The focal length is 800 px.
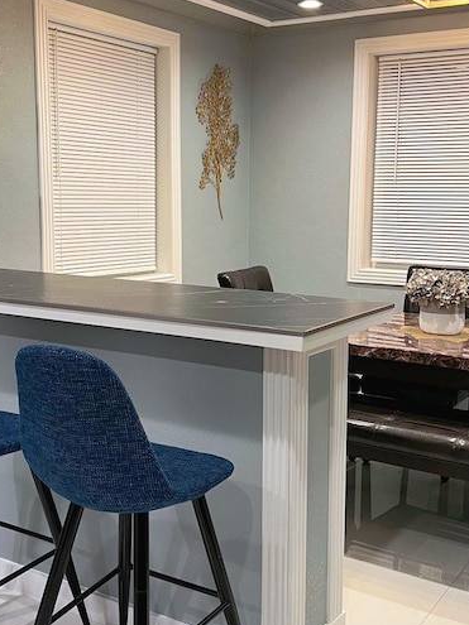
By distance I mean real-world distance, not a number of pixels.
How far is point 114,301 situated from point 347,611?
1346 mm

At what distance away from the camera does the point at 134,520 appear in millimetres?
1962

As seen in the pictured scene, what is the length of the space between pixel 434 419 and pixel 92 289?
4.81 ft

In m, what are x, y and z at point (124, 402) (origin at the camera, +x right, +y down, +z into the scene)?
(-0.25, 0.20, 1.80)

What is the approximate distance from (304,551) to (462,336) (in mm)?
1652

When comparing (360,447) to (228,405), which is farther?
(360,447)

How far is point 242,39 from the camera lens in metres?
5.40

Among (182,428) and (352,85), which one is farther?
(352,85)

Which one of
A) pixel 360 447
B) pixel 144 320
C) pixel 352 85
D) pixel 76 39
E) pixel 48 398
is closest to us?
pixel 48 398

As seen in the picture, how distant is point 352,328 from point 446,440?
100 cm

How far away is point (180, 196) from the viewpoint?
495 centimetres

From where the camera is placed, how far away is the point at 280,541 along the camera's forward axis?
2269 mm

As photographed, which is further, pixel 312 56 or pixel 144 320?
pixel 312 56

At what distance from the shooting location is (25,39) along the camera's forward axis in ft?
12.4

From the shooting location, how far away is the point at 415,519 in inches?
139

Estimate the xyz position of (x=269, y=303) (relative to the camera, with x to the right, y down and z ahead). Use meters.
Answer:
(0.11, -0.03, 2.48)

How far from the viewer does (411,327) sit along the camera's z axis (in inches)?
152

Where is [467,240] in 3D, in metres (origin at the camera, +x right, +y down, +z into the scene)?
(1.45, -0.45, 4.97)

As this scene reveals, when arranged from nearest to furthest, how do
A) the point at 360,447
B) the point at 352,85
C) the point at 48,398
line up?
the point at 48,398 < the point at 360,447 < the point at 352,85

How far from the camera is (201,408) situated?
2366mm

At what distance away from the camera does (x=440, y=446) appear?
3.01 meters

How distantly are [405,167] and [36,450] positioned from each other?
373cm

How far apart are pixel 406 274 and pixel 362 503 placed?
5.98ft
